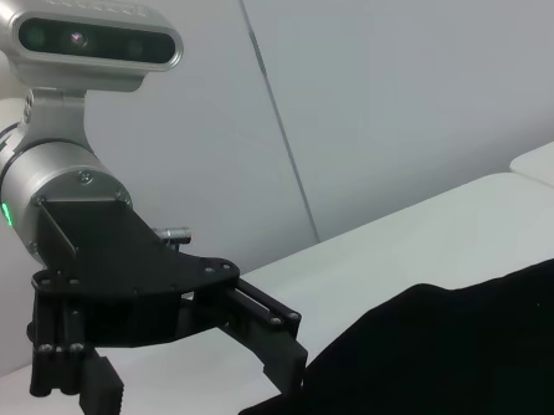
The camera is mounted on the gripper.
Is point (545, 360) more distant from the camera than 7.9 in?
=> Yes.
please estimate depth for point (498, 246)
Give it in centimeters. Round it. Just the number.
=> 66
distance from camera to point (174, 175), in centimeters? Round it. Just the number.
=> 80
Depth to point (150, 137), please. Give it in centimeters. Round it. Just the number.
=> 78
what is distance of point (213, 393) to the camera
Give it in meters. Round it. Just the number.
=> 0.59
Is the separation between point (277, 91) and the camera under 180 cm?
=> Yes.
